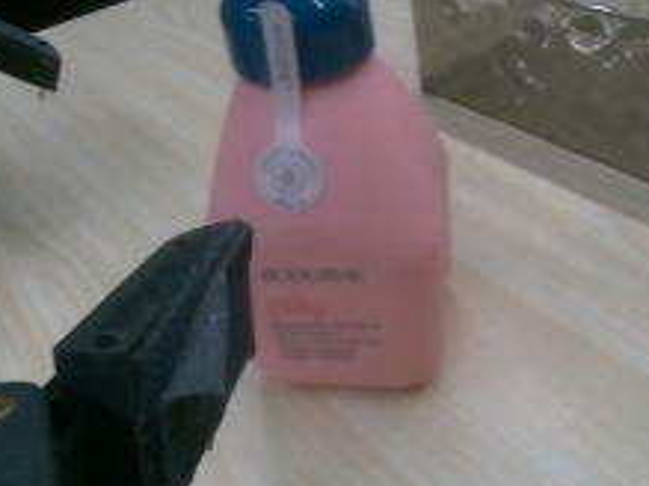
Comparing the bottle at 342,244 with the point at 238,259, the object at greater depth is the bottle at 342,244.
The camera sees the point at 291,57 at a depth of 6.1 inches.
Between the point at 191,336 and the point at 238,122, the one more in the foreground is the point at 191,336.
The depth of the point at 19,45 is 12.1 inches.
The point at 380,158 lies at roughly 6.6 inches from the camera.
